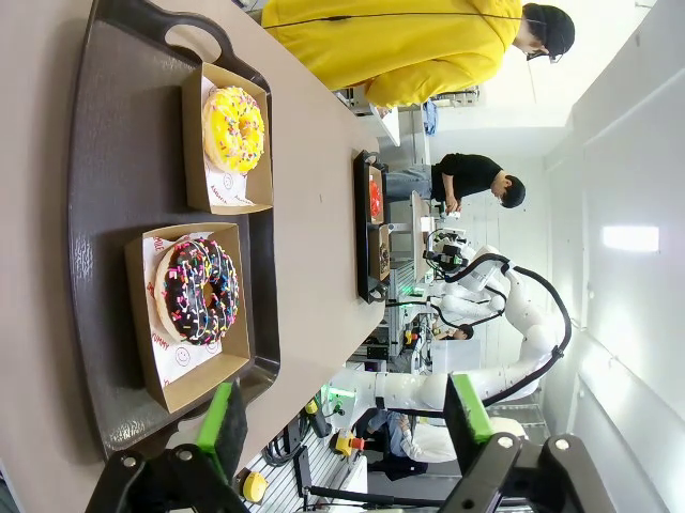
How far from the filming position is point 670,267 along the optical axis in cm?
193.2

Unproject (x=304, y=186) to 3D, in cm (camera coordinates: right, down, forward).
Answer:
(-6.2, -12.7, 64.0)

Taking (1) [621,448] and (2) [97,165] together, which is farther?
(1) [621,448]

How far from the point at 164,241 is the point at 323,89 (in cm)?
56.2

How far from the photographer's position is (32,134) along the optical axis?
7.38 inches

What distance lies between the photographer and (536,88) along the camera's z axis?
398.2 cm

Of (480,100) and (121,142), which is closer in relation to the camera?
(121,142)

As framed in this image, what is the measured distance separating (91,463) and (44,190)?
201 mm

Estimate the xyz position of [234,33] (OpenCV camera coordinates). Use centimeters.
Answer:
(-13.6, -29.1, 42.1)

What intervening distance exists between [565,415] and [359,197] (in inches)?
155.77

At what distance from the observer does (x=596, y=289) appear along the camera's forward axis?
315.1 cm

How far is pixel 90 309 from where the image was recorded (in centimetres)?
24.1

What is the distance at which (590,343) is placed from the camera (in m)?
3.165

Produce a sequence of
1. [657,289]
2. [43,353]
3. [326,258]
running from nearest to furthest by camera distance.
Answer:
1. [43,353]
2. [326,258]
3. [657,289]

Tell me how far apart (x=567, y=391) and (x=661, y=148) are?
273.3 cm

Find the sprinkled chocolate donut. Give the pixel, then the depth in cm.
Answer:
(200, 292), 30.7 cm

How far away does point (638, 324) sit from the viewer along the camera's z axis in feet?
7.656

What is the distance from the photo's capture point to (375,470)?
3.284 meters
